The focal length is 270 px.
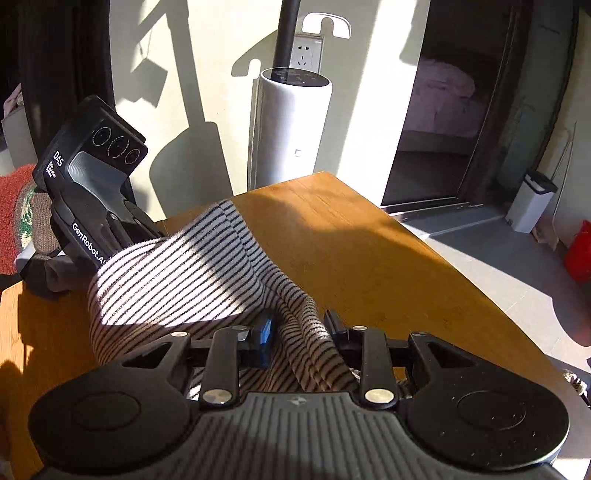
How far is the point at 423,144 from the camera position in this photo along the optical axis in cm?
165.9

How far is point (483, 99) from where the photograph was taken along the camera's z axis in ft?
4.870

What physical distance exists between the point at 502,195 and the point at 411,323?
73.08 inches

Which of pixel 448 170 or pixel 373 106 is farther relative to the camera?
pixel 448 170

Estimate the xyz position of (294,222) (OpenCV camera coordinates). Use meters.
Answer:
(-0.006, -0.035, 0.325)

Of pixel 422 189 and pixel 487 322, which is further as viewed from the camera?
pixel 422 189

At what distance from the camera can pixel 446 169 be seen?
64.47 inches

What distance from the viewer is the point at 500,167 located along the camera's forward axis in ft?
4.403

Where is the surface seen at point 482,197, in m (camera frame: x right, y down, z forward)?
(1.090, -0.325, 1.348)

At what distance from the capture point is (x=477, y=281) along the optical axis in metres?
1.011

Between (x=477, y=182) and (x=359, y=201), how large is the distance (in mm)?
1294

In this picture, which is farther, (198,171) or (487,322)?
(198,171)

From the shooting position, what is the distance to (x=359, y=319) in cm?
23.7

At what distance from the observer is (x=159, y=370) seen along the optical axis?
6.2 cm

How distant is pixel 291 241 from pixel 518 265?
1.421 m

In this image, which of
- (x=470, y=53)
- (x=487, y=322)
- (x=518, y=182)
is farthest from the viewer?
(x=518, y=182)

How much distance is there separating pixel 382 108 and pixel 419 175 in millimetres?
1003

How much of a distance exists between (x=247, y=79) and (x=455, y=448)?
2.034 feet

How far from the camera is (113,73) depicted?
353 millimetres

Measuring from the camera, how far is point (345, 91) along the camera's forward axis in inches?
22.92

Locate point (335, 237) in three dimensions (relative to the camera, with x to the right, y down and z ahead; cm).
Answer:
(4.2, -1.7, 31.2)

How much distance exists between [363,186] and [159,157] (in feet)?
1.940

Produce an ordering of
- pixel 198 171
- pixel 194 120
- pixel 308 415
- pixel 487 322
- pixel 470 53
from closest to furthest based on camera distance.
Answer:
pixel 308 415
pixel 487 322
pixel 194 120
pixel 198 171
pixel 470 53
